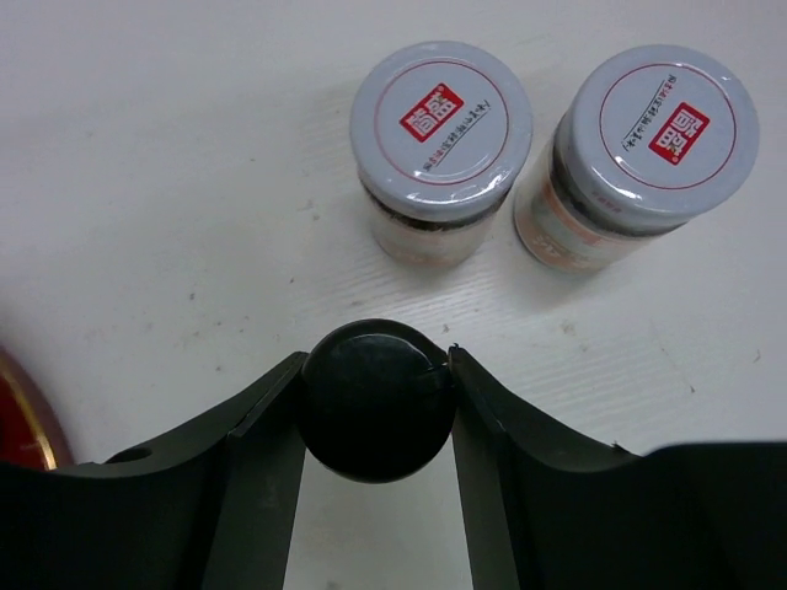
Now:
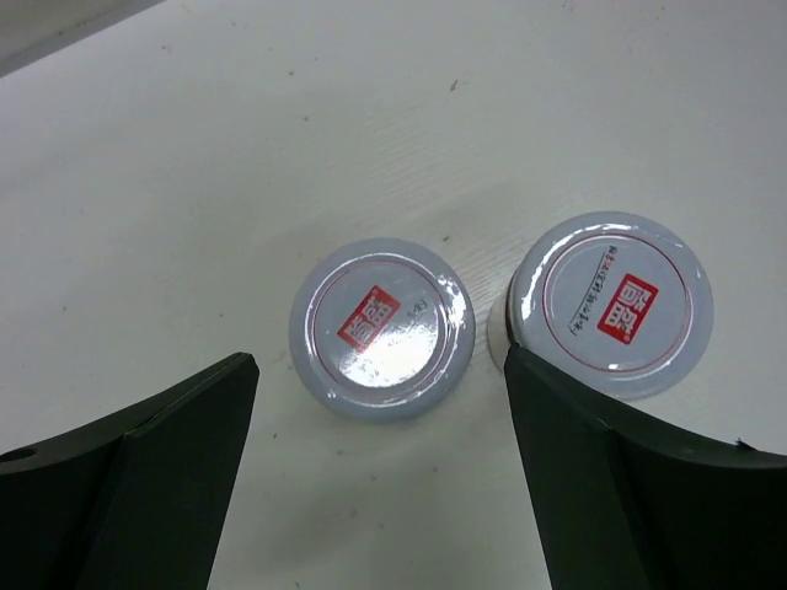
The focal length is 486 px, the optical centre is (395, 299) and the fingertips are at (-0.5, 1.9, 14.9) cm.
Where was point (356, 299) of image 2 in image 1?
[421, 93]
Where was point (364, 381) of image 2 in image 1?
[421, 169]
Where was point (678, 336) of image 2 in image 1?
[724, 162]
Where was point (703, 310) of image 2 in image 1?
[750, 143]
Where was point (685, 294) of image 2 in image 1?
[734, 127]
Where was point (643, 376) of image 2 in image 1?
[687, 195]
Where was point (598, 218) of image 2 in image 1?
[661, 49]
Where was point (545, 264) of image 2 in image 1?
[604, 87]
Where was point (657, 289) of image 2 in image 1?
[708, 119]
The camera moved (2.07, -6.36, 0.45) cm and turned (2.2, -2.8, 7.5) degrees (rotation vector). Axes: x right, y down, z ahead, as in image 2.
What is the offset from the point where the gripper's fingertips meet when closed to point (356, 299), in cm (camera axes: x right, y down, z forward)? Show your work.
Match in image 1: (421, 93)
Lens distortion: small
Corrected for the turn = (421, 93) rotated by (-2.2, 2.8, -7.5) degrees = (419, 111)
Parallax in y = 111 - 299 = -188 px
Pixels from centre = 111 - 299 = -188 px
Depth = (focal length * move down - pixels from centre * move ahead) / parallax = (486 * (-6.36) - (-188) * 0.45) / (-188) = (-3090.96 - (-84.6)) / (-188) = -3006.36 / (-188) = 16.0 cm
Right of the camera = (x - centre x) * depth / focal length = (356 - 395) * 16.0 / 486 = -1.3 cm
Down from the camera = (y - centre y) * depth / focal length = (299 - 299) * 16.0 / 486 = 0.0 cm
From the fingertips = (right, down, depth) - fingertips = (-1.3, 0.0, 16.0) - (-0.5, 1.9, 14.9) = (-0.8, -1.9, 1.1) cm
Is that point where the fingertips would close? no
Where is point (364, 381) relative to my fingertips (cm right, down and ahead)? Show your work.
Match in image 1: (421, 169)
Lens distortion: small
Corrected for the turn = (421, 169) rotated by (-2.2, 2.8, -7.5) degrees = (429, 185)
Parallax in y = 185 - 381 = -196 px
Pixels from centre = 185 - 299 = -114 px
Depth = (focal length * move down - pixels from centre * move ahead) / parallax = (486 * (-6.36) - (-114) * 0.45) / (-196) = (-3090.96 - (-51.3)) / (-196) = -3039.66 / (-196) = 15.5 cm
Right of the camera = (x - centre x) * depth / focal length = (364 - 395) * 15.5 / 486 = -1.0 cm
Down from the camera = (y - centre y) * depth / focal length = (381 - 299) * 15.5 / 486 = 2.6 cm
From the fingertips = (right, down, depth) - fingertips = (-1.0, 2.6, 15.5) - (-0.5, 1.9, 14.9) = (-0.5, 0.7, 0.6) cm
Is that point where the fingertips would close? yes
